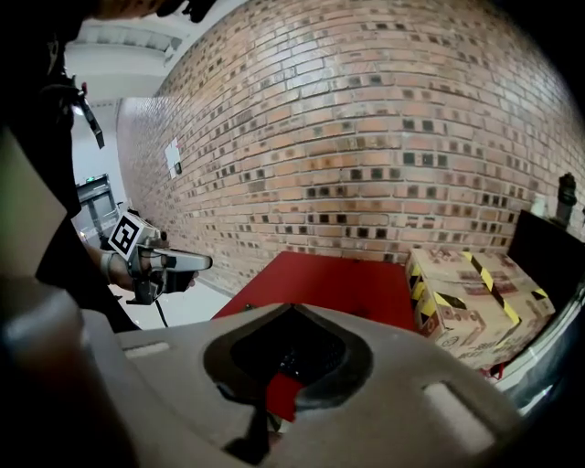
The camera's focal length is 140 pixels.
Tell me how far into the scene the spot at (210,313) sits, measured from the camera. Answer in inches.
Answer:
48.5 inches
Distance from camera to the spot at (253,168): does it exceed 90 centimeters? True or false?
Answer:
False
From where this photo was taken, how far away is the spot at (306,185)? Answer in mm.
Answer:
583 millimeters
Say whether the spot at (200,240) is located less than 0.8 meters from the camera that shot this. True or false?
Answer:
False
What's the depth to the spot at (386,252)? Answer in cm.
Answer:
55.4 centimeters
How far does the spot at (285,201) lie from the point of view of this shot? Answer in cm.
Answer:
66.2 centimeters
